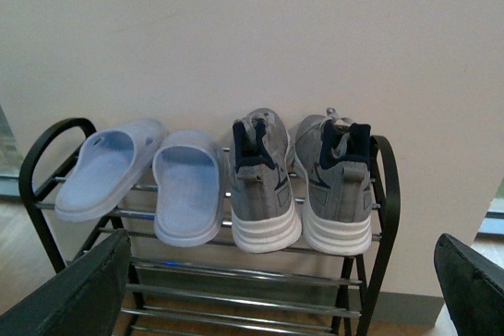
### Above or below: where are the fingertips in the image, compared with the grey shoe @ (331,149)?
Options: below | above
below

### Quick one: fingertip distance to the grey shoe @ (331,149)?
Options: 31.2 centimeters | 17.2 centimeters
31.2 centimeters

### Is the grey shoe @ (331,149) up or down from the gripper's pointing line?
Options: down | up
down

